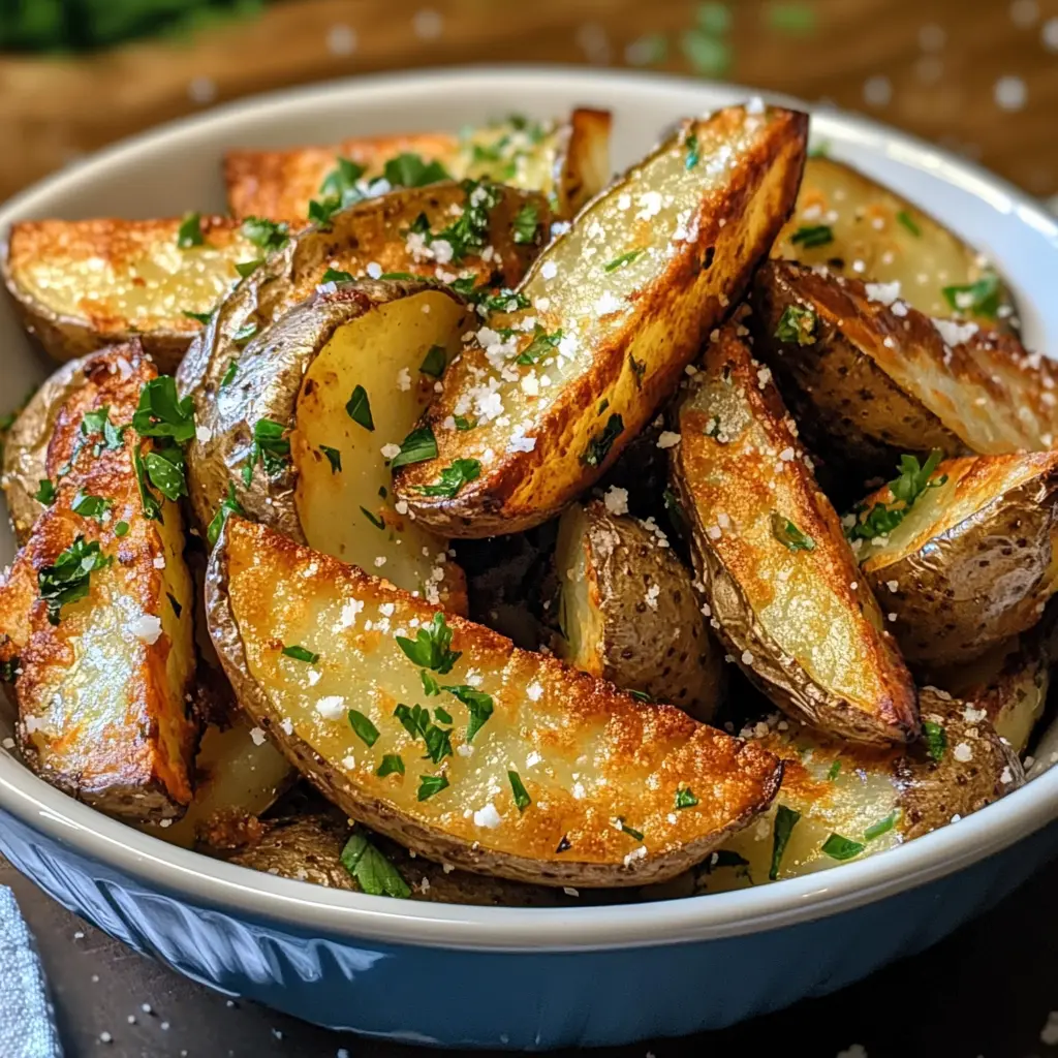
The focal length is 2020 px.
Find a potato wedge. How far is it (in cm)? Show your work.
Location: (469, 772)
Edges: (207, 607), (722, 839)
Size in the image = sqrt((722 - 207)^2 + (839 - 607)^2) = 565 px
True size: about 8.2 cm
Distance = focal length * true size / size in the image = 2020 * 8.2 / 565 = 29.3 cm
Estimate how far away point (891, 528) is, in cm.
33.2
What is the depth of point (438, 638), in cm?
29.7
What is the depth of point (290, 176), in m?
0.412
